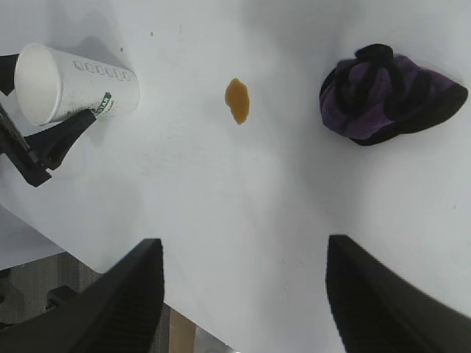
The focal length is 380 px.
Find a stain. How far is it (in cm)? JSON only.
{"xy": [237, 100], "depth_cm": 37.8}
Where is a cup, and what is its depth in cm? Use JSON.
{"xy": [74, 84], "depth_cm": 36.3}
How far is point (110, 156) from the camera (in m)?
0.503
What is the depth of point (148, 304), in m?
0.103
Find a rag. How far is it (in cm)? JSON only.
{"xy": [390, 96], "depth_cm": 25.2}
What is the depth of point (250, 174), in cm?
37.5
